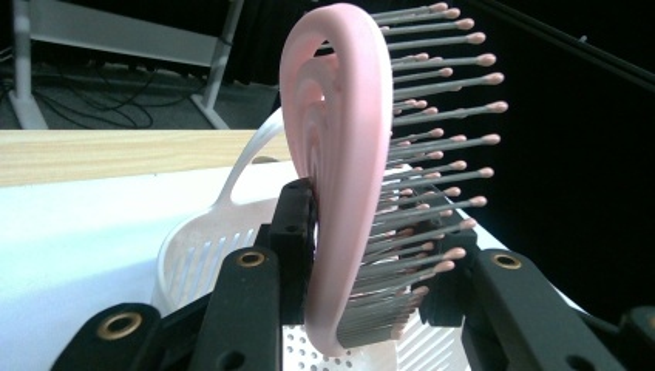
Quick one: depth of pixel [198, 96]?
184.3cm.
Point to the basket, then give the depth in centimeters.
[201, 254], 15.0cm
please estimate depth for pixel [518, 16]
103.5cm.
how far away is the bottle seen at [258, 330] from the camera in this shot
Not found.
